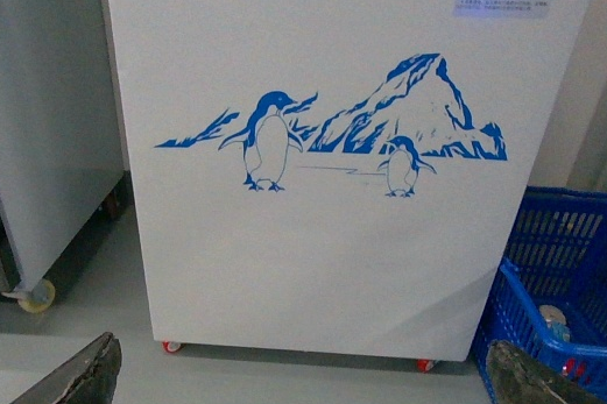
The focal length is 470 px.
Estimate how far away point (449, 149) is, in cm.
54.3
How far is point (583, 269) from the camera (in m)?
0.88
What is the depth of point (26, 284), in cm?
71.8
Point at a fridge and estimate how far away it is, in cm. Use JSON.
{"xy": [334, 127], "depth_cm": 54.1}
